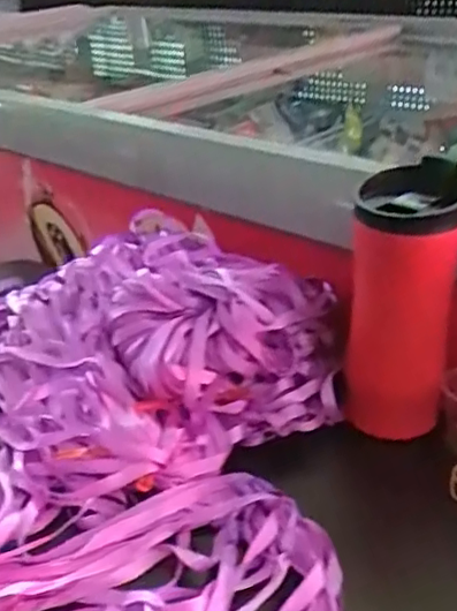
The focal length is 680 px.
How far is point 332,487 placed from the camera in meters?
0.50

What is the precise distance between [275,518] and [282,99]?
4.107ft

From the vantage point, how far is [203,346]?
513 millimetres

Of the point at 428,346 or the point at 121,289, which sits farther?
the point at 121,289

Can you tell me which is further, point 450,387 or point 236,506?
point 450,387

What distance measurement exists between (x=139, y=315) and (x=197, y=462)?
13.1 centimetres

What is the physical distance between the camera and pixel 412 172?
50.4 centimetres

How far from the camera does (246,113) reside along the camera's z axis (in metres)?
1.44

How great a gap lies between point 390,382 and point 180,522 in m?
0.18

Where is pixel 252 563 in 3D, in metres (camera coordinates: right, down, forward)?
(0.015, 0.158, 0.411)

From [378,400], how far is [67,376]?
244 millimetres

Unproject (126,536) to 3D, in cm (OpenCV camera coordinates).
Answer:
(-6.6, 15.0, 43.4)

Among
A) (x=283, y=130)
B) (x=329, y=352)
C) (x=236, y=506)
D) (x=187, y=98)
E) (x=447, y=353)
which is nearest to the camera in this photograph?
(x=236, y=506)

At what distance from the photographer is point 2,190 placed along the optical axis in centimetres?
109.9

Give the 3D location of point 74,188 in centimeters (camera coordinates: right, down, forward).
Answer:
(-20.4, -15.4, 89.9)

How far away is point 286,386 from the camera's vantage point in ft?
1.72

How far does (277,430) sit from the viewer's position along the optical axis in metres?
0.52

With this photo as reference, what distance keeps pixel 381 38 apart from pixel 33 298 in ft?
3.68

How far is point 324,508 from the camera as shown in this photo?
492mm

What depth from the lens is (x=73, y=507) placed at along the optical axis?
45.8cm

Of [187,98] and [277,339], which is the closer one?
[277,339]

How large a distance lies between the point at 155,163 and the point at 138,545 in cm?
65.2

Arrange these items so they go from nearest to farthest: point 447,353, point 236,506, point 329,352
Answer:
1. point 236,506
2. point 447,353
3. point 329,352
